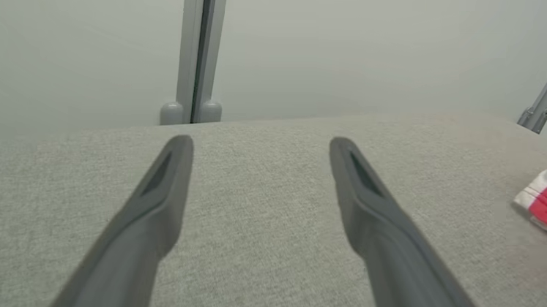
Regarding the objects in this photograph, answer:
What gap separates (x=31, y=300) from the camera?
0.545ft

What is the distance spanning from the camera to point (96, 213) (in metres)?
0.217

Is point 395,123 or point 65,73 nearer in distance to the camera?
point 395,123

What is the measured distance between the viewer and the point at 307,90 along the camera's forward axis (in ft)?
2.332

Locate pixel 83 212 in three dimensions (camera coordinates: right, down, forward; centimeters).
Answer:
(-11.5, 3.6, 21.7)

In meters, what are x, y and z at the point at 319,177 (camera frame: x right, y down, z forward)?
(0.037, 0.018, 0.287)

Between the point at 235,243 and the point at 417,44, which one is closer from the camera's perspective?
the point at 235,243

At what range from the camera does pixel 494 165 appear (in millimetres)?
361

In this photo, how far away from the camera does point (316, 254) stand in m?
0.219

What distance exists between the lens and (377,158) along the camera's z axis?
32.9 cm

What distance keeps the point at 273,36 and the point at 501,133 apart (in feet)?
1.246

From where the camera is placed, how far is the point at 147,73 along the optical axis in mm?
556

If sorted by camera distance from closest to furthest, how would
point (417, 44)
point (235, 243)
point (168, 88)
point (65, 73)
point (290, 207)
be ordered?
1. point (235, 243)
2. point (290, 207)
3. point (65, 73)
4. point (168, 88)
5. point (417, 44)

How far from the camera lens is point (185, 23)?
53.7 cm

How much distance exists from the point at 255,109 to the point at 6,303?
558 mm

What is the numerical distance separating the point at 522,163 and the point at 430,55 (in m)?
0.472

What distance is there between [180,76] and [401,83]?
1.628ft

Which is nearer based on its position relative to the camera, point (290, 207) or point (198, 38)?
point (290, 207)

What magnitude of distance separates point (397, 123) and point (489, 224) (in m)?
0.167

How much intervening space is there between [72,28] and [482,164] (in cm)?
53.7

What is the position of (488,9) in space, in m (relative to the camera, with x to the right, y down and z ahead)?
(0.484, -0.323, 0.766)

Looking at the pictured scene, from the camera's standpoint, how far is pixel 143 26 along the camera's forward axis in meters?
0.512

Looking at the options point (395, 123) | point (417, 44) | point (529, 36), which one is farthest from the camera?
point (529, 36)
